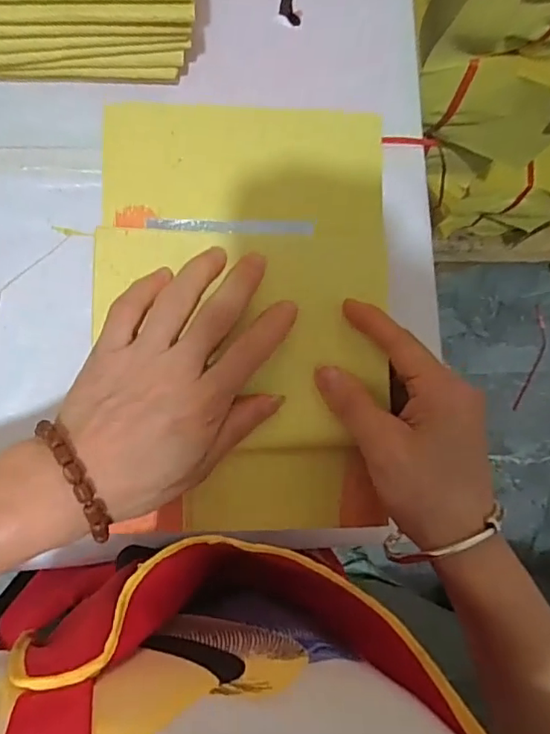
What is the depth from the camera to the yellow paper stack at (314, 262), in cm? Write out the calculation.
Edge pixels: (239, 107), (239, 532)
Actual size across the view ≈ 22.9 cm
Size in the image = 532 − 107 = 425 px
Focal length ≈ 560 px
Distance from the camera = focal length × actual size / size in the image = 560 × 22.9 / 425 = 30.2 cm
